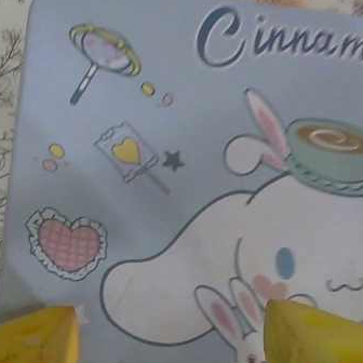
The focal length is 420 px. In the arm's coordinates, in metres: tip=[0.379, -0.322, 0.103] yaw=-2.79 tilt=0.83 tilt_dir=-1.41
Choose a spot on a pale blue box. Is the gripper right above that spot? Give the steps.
Pale blue box: pixel (247, 137)
Going straight down, the gripper lands at: (171, 324)
Gap right in the picture ≈ 0.019 m
Gap up in the picture ≈ 0.044 m
Picture right, in the arm's axes = (cos(yaw), sin(yaw)) = (cos(-2.79), sin(-2.79)) = (-0.939, -0.344)
Picture up, in the arm's axes = (-sin(yaw), cos(yaw)) = (0.344, -0.939)
Move = gap right × picture right + gap up × picture up = 0.019 × (-0.939, -0.344) + 0.044 × (0.344, -0.939) = (-0.003, -0.048) m
Target = tip + move = (0.379, -0.322) + (-0.003, -0.048) = (0.376, -0.370) m
Length of the move = √((-0.003)² + (-0.048)²) = 0.048 m
Lined up (within 0.02 m)? 0.048 ≥ 0.02, so no
